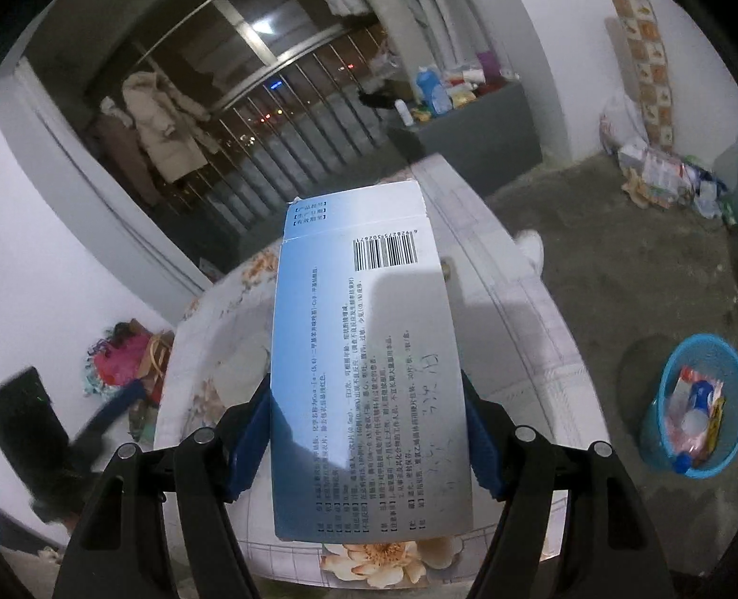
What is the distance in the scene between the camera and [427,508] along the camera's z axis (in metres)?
0.078

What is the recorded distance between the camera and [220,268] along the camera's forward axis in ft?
6.313

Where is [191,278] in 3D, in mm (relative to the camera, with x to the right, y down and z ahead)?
(-989, -121, 1411)

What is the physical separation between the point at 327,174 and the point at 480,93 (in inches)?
68.61

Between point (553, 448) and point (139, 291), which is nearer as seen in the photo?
point (553, 448)

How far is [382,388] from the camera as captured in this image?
10.1 cm

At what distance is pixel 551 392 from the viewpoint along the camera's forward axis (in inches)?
7.06

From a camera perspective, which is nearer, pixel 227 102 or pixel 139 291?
pixel 139 291

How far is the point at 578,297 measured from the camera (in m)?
0.661

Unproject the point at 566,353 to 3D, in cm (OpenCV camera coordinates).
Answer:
(16.5, 4.4, 19.9)

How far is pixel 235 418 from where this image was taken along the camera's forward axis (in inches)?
3.38

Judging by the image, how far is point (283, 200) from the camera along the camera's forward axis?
244.2 cm

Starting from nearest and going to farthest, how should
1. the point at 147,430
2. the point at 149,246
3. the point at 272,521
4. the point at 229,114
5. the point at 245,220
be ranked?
the point at 272,521, the point at 147,430, the point at 149,246, the point at 229,114, the point at 245,220

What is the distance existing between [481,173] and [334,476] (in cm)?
120.0

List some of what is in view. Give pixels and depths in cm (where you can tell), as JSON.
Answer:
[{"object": "blue bin", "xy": [650, 418]}, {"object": "flattened blue-and-white medicine box", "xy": [366, 366], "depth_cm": 10.6}, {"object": "flower-patterned table", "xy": [532, 324], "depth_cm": 22.2}]

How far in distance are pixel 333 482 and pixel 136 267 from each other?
63.13 inches

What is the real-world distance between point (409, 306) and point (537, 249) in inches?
23.97

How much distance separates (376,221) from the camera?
0.450ft
